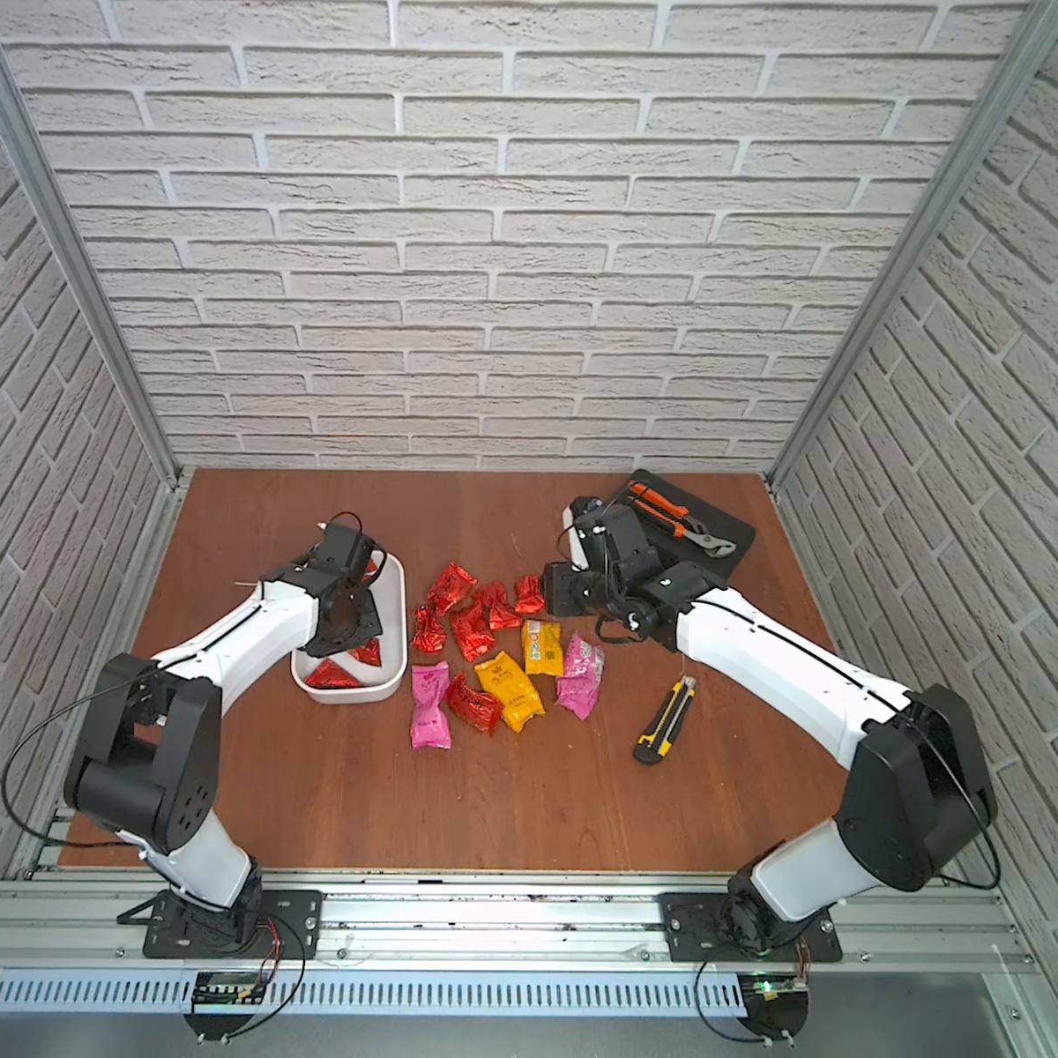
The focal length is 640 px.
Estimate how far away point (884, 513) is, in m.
0.979
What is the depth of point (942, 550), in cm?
86.3
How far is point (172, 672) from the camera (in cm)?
48.8
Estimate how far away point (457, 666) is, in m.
0.976
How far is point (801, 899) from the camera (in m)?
0.606
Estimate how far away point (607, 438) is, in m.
1.214
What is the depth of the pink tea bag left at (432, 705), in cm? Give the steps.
Edges: (432, 663), (432, 747)
Physical size ≈ 11.5 cm
Size in the image = 747 − 663 = 84 px
Distance = focal length × physical size / size in the image = 640 × 11.5 / 84 = 87.6 cm
